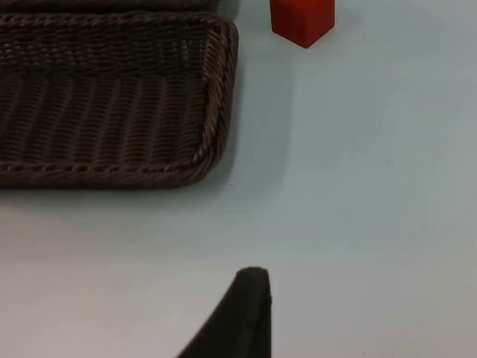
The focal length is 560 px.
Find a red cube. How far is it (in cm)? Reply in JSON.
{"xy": [302, 4], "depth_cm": 56.3}
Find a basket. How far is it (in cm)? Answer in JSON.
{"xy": [116, 101], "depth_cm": 53.4}
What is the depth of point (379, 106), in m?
0.536
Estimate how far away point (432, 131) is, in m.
0.514
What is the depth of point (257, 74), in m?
0.571
